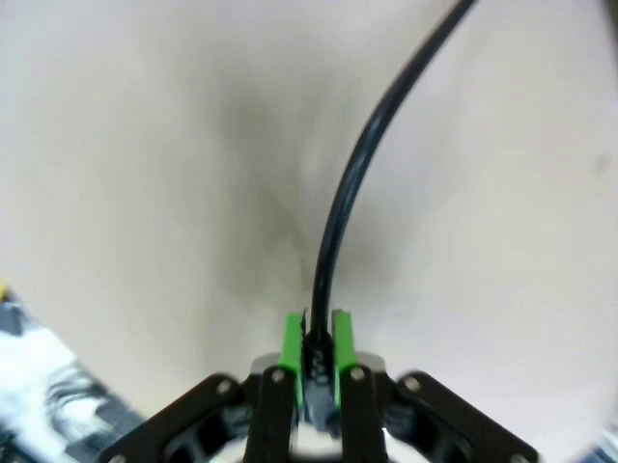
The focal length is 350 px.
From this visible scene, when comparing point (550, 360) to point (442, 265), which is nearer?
point (442, 265)

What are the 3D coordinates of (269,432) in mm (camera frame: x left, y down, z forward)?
(10, 49, 80)

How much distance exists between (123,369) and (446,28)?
25.1 cm

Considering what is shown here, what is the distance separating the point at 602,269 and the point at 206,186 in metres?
0.280

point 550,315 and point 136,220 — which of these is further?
point 550,315

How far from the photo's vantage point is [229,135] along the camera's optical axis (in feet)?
0.454

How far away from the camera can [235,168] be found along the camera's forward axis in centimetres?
14.5

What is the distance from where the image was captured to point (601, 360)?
0.260m

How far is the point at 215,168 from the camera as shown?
0.470 feet

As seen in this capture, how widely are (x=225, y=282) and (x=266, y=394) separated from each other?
0.082 meters

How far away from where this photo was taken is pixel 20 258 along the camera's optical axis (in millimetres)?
146

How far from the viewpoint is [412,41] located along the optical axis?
12.8 cm

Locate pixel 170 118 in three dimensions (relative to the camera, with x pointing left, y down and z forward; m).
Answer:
(0.058, -0.050, 0.132)

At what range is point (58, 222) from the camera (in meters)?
0.142

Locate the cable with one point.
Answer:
(340, 207)

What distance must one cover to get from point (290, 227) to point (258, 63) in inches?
2.88

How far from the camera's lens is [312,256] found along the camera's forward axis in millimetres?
166

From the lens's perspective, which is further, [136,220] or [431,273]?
[431,273]
